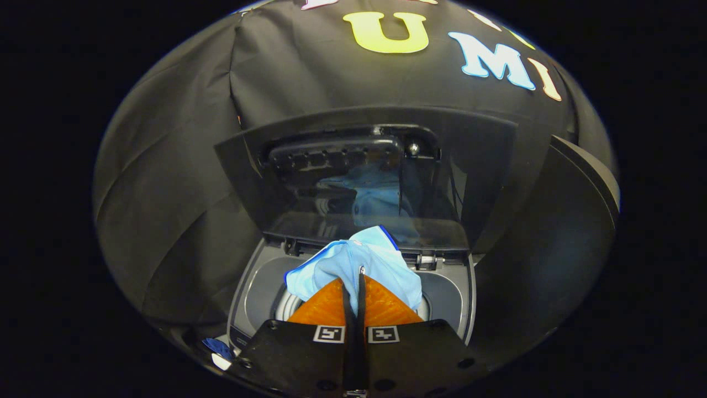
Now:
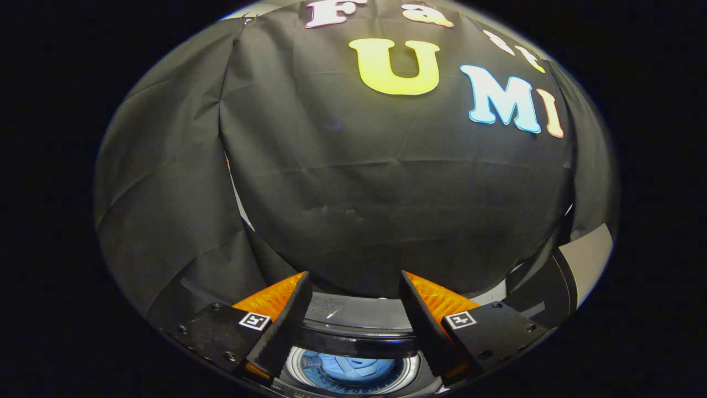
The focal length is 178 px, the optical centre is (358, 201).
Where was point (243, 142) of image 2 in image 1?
[253, 100]
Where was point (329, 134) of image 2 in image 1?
[331, 86]
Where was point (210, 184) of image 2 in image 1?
[222, 137]
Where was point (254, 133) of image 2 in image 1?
[263, 91]
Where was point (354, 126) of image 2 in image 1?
[353, 78]
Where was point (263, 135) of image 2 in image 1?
[271, 92]
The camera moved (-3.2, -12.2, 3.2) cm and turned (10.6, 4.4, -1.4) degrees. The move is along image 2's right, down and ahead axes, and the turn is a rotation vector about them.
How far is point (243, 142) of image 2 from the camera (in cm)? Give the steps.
In image 1: (253, 100)
Lens distortion: too large to triangulate
Depth by eye ≈ 45.3 cm
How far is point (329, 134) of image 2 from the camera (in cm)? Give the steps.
In image 1: (331, 86)
Lens distortion: too large to triangulate
Depth by eye ≈ 53.2 cm
